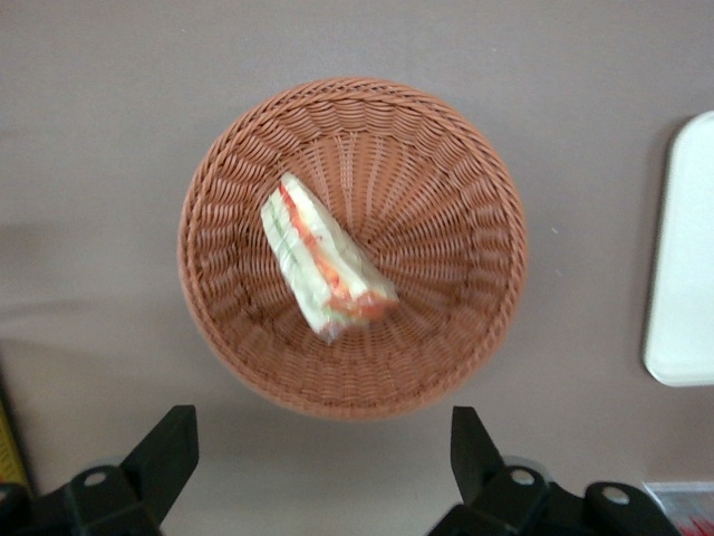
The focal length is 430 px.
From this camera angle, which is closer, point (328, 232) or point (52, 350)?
point (328, 232)

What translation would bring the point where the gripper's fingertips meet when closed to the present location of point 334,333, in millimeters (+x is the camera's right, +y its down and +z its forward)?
(-6, -12, 133)

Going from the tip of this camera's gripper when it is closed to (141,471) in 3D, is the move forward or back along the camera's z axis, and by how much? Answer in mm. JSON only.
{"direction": "back", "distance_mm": 52}

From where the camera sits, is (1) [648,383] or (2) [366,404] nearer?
(2) [366,404]

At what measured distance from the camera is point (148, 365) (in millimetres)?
449

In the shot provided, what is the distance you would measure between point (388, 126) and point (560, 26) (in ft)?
0.554

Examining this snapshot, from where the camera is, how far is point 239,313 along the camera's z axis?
405 mm

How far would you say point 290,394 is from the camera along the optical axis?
395mm

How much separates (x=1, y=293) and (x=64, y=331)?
68 mm

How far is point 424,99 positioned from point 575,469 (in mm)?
428

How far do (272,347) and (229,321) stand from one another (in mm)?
50

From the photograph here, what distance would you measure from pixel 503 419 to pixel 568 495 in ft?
1.275

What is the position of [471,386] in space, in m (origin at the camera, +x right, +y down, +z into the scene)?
(0.117, 0.119, 0.454)

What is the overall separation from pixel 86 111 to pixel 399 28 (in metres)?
0.285

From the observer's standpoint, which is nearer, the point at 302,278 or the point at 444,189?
the point at 302,278

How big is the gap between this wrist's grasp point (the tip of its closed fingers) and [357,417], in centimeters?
24.3

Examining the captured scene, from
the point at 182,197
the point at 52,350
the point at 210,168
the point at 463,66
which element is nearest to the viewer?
the point at 210,168

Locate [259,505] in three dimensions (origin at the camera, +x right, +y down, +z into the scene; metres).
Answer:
(-0.116, 0.267, 0.496)

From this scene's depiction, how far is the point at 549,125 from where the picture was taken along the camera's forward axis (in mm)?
385

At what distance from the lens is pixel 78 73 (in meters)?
0.374

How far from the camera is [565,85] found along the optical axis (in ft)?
1.235

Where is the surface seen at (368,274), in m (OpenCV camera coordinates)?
(0.007, 0.000, 0.328)

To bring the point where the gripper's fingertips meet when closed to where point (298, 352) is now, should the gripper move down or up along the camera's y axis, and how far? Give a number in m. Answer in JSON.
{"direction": "down", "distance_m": 0.025}

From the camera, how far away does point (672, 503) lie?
0.477 m

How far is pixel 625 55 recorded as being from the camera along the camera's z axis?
37.0cm

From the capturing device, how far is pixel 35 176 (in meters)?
0.398

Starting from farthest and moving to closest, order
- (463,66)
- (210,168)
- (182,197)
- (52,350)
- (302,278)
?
(52,350) > (182,197) > (463,66) > (210,168) > (302,278)
